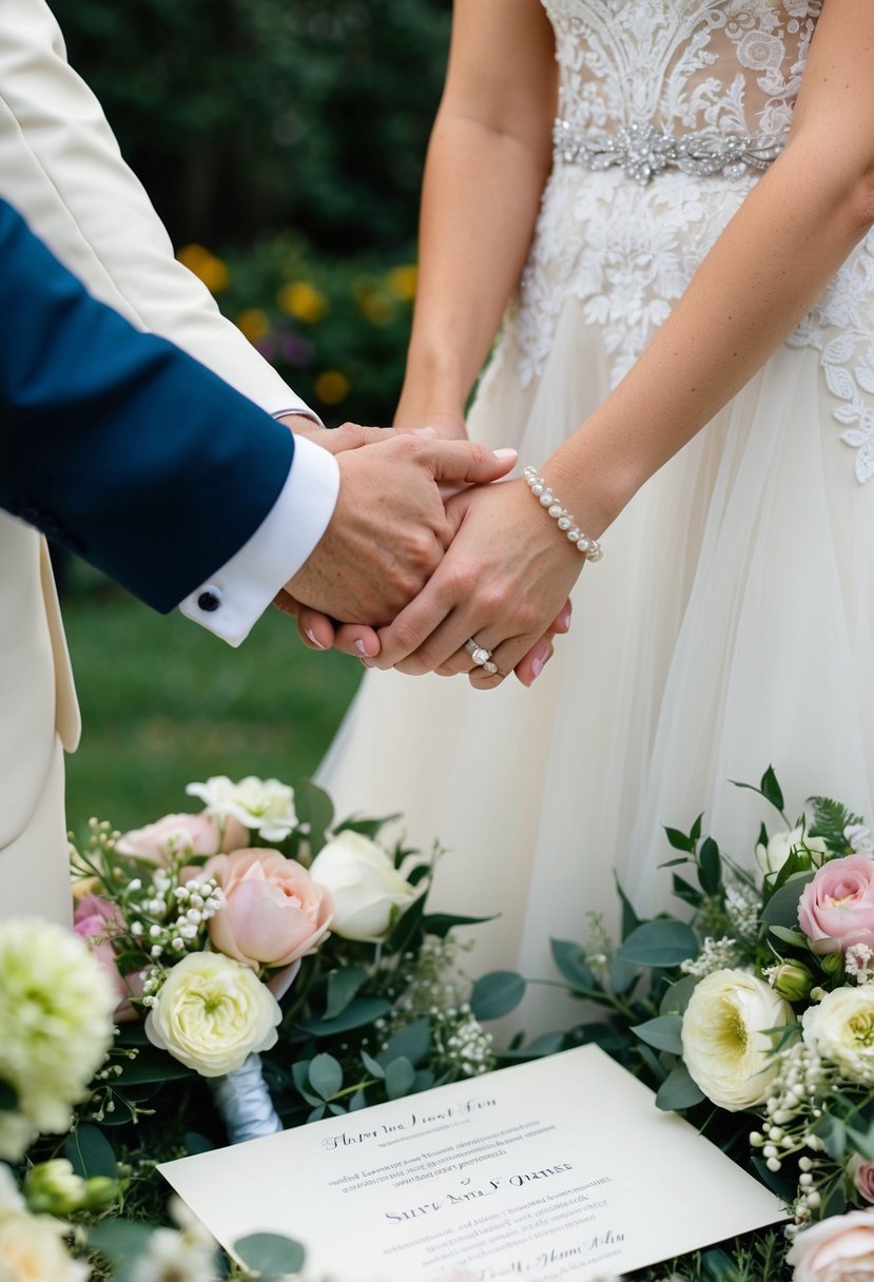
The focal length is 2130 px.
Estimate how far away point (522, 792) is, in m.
1.278
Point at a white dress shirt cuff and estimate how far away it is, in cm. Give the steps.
Pixel: (269, 547)
Edges: (213, 629), (333, 458)
Apparent size = √((333 − 213)² + (629 − 458)²) = 209 px
Physical size ≈ 10.4 cm
Depth = focal length × physical size ÷ apparent size = 2130 × 10.4 ÷ 209 = 106.0 cm
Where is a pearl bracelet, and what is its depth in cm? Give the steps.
Pixel: (562, 516)
Edges: (524, 470), (598, 559)
Apparent size = √((598 − 524)² + (559 − 470)²) = 116 px
Physical size ≈ 6.2 cm
Depth = focal length × physical size ÷ apparent size = 2130 × 6.2 ÷ 116 = 113.8 cm
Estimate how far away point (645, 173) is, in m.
1.205
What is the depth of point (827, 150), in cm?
108.0
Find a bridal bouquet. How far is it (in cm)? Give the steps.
Pixel: (273, 957)
Edges: (73, 861), (492, 1062)
Apparent size = √((492 − 73)² + (1062 − 861)²) = 465 px
Physical size ≈ 24.2 cm
Depth = focal length × physical size ÷ apparent size = 2130 × 24.2 ÷ 465 = 110.9 cm
